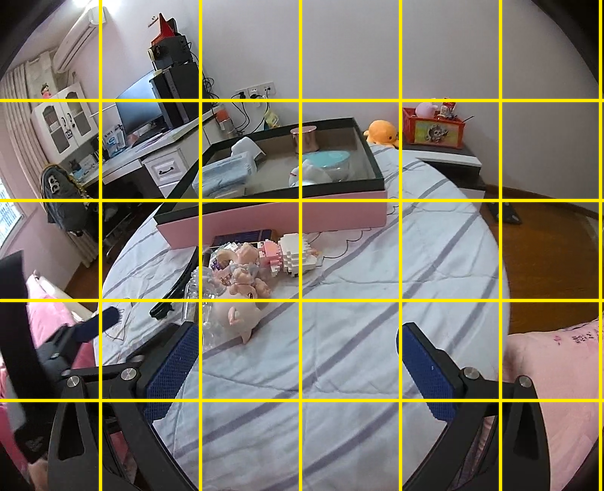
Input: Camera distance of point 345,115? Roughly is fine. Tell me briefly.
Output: About 117 centimeters.
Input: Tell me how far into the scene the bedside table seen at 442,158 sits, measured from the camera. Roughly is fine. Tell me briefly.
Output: It's about 89 centimeters away.
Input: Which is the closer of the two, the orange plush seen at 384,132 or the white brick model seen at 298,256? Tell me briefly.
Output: It looks like the white brick model is nearer.
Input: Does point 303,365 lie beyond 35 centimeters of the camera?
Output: no
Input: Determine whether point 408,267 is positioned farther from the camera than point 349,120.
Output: no
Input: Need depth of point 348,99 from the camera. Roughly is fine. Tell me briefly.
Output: The depth is 108 centimeters.
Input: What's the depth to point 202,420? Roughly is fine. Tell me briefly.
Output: Around 14 centimeters.
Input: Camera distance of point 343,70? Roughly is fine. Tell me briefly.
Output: Depth: 95 centimeters.
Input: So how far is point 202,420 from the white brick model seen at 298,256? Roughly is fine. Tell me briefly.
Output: It's about 17 centimeters.
